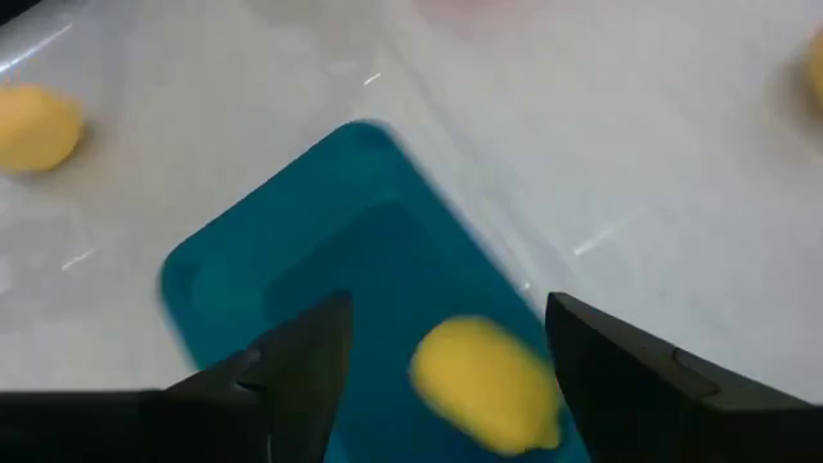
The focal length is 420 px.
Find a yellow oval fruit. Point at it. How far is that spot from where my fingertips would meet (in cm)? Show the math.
Where the fingertips would meet: at (454, 305), depth ≈ 10.9 cm
Yellow oval fruit: at (484, 383), depth ≈ 17.2 cm
Forward = object depth − fingertip depth = 17.2 − 10.9 = 6.3 cm
Right of the fingertips ≈ 1.8 cm
Down from the fingertips ≈ 4.3 cm
Total distance = √(forward² + right² + down²) = √(6.3² + 1.8² + 4.3²) = 7.8 cm
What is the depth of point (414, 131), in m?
0.262
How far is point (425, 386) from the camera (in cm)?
17.3
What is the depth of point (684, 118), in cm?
23.6
